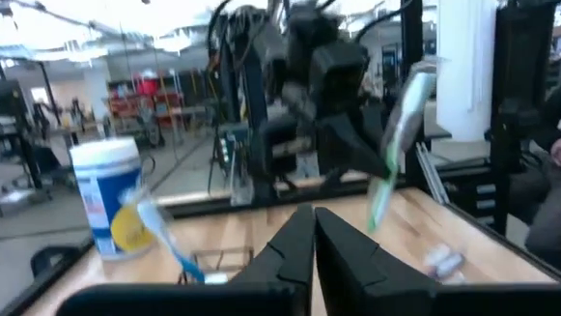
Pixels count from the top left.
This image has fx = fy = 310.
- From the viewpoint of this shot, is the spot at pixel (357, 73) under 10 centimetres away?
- No.
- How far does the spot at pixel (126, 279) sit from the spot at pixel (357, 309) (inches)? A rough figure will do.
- approx 22 inches
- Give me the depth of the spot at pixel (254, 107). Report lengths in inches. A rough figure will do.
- Roughly 26 inches from the viewpoint.
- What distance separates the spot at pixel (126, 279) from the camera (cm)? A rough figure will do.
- Depth: 52 centimetres.
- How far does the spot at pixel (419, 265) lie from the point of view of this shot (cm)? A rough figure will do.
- Depth: 47 centimetres.
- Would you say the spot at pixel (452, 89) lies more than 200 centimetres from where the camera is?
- Yes.
